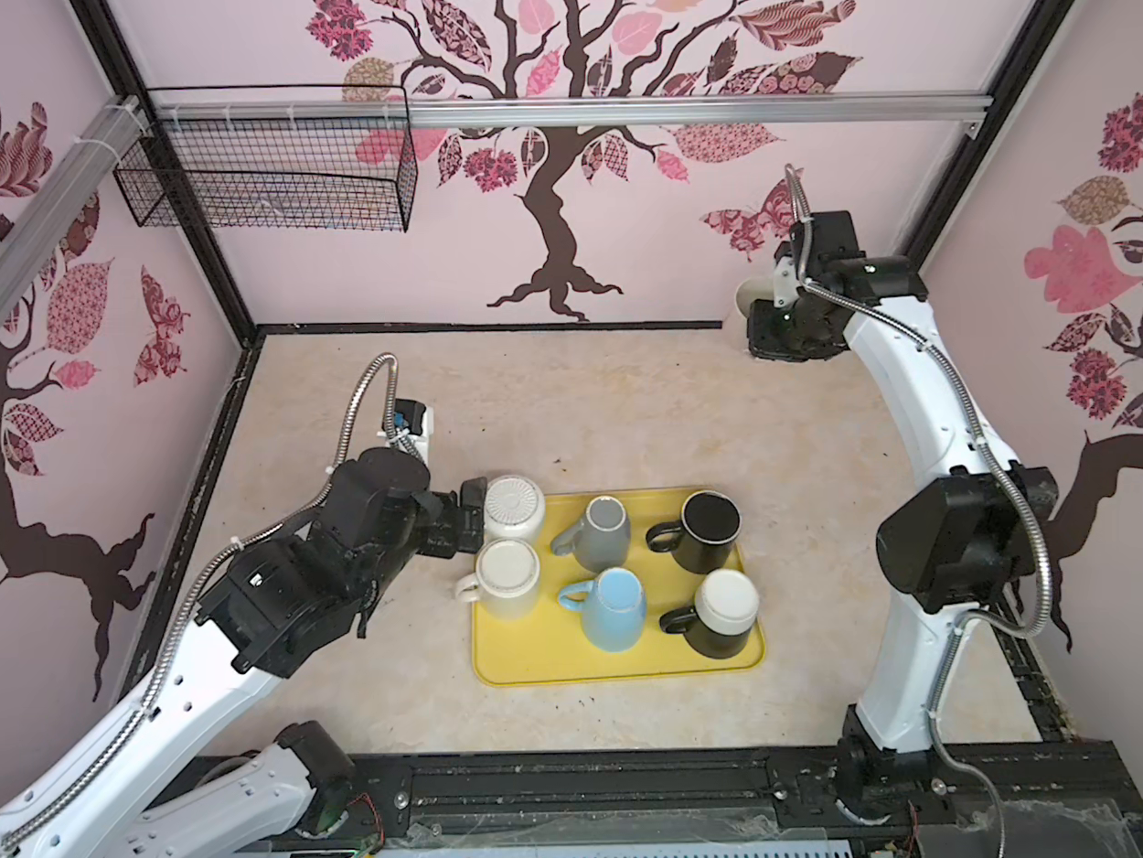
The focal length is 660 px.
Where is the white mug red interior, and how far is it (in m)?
(505, 571), 0.851 m
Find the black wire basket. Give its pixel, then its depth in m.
(243, 149), 0.960 m
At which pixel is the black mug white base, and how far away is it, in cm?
(719, 623), 79.7 cm
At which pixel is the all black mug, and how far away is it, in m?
(702, 538), 0.861 m
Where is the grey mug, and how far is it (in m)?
(600, 542), 0.868 m
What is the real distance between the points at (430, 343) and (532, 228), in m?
0.297
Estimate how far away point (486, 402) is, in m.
1.128
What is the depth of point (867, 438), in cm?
107.6
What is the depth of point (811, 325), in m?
0.719
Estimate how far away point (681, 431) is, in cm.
108.7
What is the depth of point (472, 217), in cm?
108.8
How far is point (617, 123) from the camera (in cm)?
99.3
